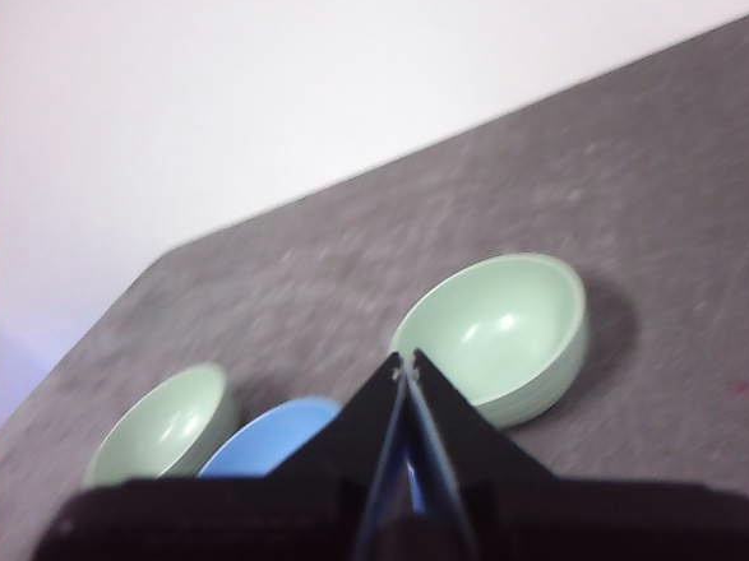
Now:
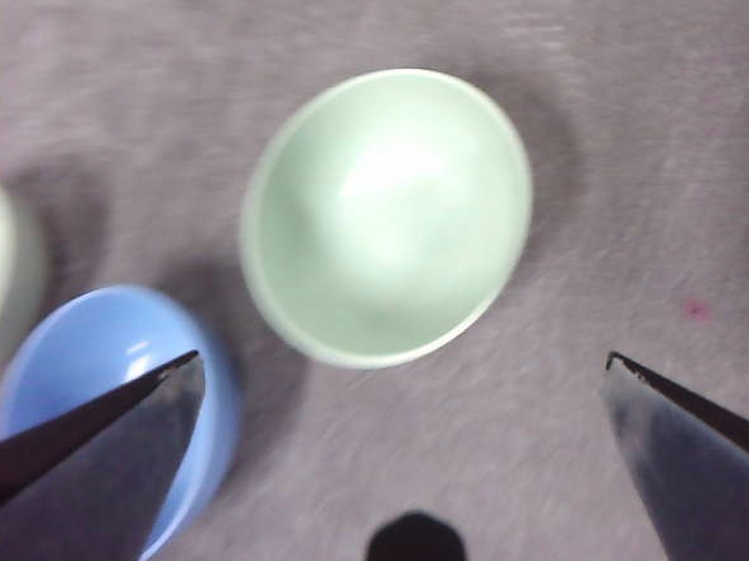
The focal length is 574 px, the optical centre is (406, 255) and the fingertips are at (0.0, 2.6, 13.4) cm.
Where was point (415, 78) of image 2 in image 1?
[500, 263]
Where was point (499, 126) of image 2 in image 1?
[559, 267]
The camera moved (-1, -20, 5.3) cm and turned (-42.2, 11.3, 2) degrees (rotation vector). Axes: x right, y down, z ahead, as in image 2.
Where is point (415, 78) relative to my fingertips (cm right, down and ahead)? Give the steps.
Same point in image 1: (500, 263)
Lens distortion: small
Corrected for the turn = (500, 263) rotated by (42.2, -11.3, -2) degrees = (383, -251)
Parallax in y = -251 − 78 = -329 px
Pixels from centre = -251 − 255 = -506 px
Depth = (focal length × move down − pixels from centre × move ahead) ÷ parallax = (574 × (-20) − (-506) × 5.3) ÷ (-329) = (-11480 − (-2681.8)) ÷ (-329) = -8798.2 ÷ (-329) = 26.7 cm
Right of the camera = (x − centre x) × depth ÷ focal length = (415 − 406) × 26.7 ÷ 574 = 0.4 cm
Down from the camera = (y − centre y) × depth ÷ focal length = (78 − 255) × 26.7 ÷ 574 = -8.2 cm
Offset = (right, down, depth) − fingertips = (0.4, -8.2, 26.7) − (0.0, 2.6, 13.4) = (0.4, -10.8, 13.3) cm
Would the fingertips close on that exact spot? no
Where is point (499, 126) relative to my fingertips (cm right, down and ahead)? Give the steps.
Same point in image 1: (559, 267)
Lens distortion: small
Corrected for the turn = (559, 267) rotated by (42.2, -11.3, -2) degrees = (457, -241)
Parallax in y = -241 − 126 = -367 px
Pixels from centre = -241 − 255 = -496 px
Depth = (focal length × move down − pixels from centre × move ahead) ÷ parallax = (574 × (-20) − (-496) × 5.3) ÷ (-367) = (-11480 − (-2628.8)) ÷ (-367) = -8851.2 ÷ (-367) = 24.1 cm
Right of the camera = (x − centre x) × depth ÷ focal length = (499 − 406) × 24.1 ÷ 574 = 3.9 cm
Down from the camera = (y − centre y) × depth ÷ focal length = (126 − 255) × 24.1 ÷ 574 = -5.4 cm
Offset = (right, down, depth) − fingertips = (3.9, -5.4, 24.1) − (0.0, 2.6, 13.4) = (3.9, -8.0, 10.7) cm
Would the fingertips close on that exact spot? no
